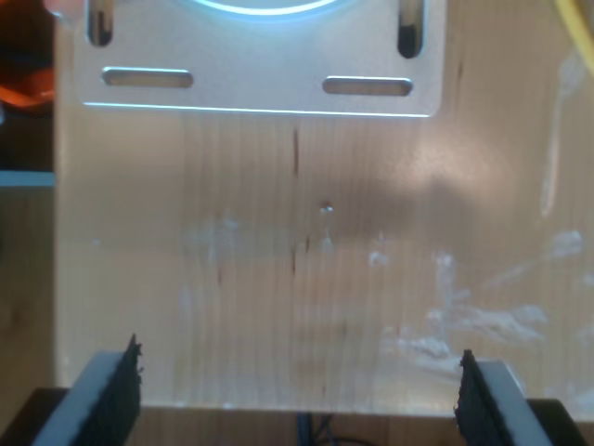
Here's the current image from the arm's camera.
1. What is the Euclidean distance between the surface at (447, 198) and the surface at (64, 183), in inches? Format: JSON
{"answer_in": 5.4}
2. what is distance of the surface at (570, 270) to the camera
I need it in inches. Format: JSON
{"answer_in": 8.1}
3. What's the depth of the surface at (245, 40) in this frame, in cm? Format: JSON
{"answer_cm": 19.4}
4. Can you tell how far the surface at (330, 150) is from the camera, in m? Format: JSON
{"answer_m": 0.201}
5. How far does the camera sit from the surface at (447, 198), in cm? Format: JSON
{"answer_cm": 20.3}
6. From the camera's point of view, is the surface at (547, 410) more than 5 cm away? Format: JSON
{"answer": true}
